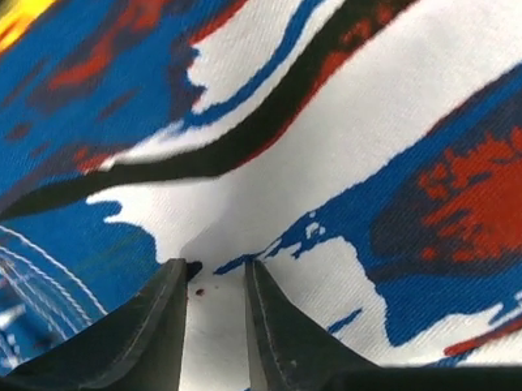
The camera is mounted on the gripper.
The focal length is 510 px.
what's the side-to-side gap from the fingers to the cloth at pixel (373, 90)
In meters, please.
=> right: 0.036 meters
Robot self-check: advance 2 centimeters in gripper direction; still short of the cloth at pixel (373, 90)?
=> no
